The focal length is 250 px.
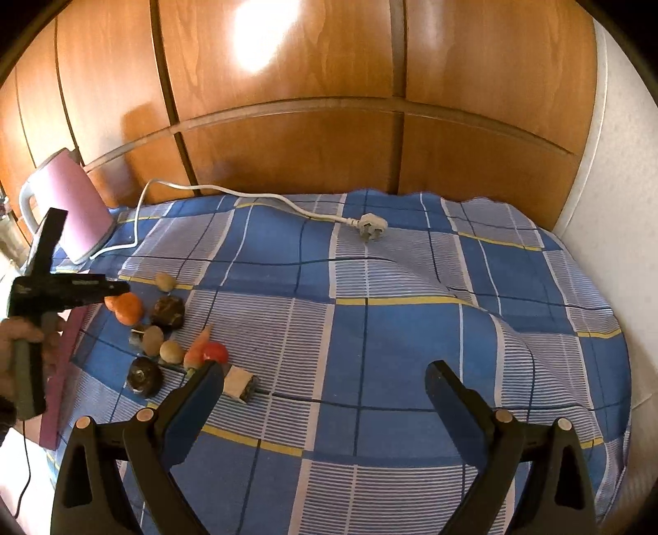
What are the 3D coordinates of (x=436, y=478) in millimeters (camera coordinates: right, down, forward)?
(91, 154, 145)

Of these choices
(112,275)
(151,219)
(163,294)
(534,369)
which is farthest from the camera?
(151,219)

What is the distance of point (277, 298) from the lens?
274 mm

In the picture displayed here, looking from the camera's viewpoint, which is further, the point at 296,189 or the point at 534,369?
the point at 296,189

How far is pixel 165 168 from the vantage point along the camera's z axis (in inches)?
16.21

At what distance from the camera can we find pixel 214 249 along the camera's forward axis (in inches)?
13.28

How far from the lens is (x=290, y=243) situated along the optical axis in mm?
311

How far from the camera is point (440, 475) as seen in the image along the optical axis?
0.146m

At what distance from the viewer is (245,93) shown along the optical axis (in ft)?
0.983

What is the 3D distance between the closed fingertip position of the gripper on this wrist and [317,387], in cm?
9.5

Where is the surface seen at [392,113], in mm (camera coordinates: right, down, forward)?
(104, -263, 307)

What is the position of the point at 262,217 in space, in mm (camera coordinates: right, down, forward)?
(-87, -99, 345)

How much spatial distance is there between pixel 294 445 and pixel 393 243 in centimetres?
26.4

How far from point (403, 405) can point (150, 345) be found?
0.837 feet

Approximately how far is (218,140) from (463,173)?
43.1 centimetres

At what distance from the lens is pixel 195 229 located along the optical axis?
372 mm

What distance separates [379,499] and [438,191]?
44.4 cm

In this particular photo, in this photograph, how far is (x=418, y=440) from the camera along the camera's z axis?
0.171 m

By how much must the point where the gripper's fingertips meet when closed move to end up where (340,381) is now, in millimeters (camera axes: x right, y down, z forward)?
(14, 46, 82)

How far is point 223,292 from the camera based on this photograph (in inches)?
11.21

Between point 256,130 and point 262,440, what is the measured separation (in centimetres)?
42.9

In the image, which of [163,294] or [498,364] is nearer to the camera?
[498,364]

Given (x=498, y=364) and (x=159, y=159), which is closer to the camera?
(x=498, y=364)

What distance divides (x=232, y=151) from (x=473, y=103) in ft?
1.350

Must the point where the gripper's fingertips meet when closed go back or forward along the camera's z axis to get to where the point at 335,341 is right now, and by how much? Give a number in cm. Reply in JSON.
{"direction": "forward", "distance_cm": 10.9}

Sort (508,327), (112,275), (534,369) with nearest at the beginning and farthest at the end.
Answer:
(534,369)
(508,327)
(112,275)

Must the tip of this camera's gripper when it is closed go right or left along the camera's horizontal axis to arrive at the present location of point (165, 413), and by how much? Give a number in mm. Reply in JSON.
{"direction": "left", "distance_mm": 54}
